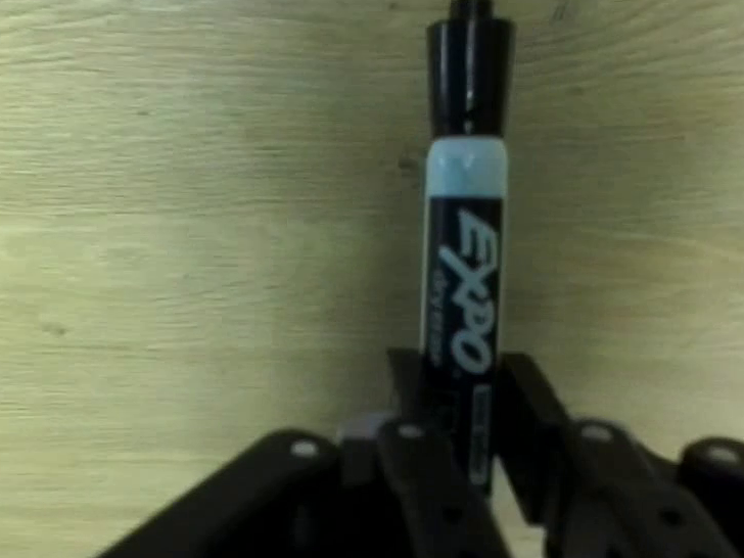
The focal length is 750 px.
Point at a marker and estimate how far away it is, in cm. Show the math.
Position in the image: (469, 40)
Endpoints: (425, 241), (503, 243)
Size in the image = sqrt((503 - 425)^2 + (243 - 241)^2) = 78 px
True size ≈ 1.7 cm
Depth = focal length * true size / size in the image = 750 * 1.7 / 78 = 16.3 cm
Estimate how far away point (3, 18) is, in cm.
29.2
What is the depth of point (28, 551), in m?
0.45
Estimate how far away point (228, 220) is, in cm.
33.3
